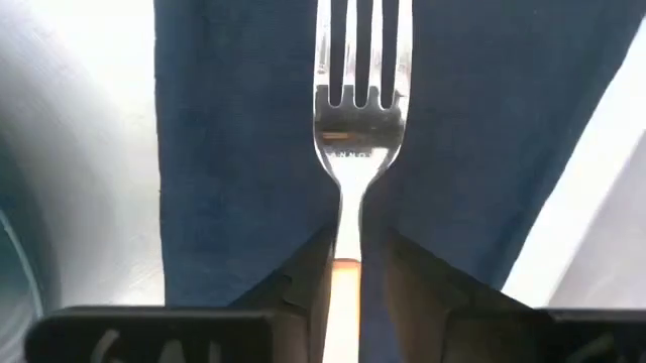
Query: Depth of the surface at 88,255 from the viewer?
Result: 12.7 centimetres
Query: How much distance lies between the surface at 49,96 and the fork at pixel 360,123, point to point?
Result: 10.1 centimetres
Query: What's the camera depth reading for the napkin at pixel 233,151?
Result: 10.4 centimetres
Query: Compute the depth of the fork at pixel 360,123 in camera coordinates.
Result: 9.5 centimetres
Query: Report the depth value at the orange handle at pixel 345,277.
Result: 11.1 centimetres
Query: Which of the two, the surface at 49,96 or the surface at 279,284, is further from the camera?
Result: the surface at 49,96
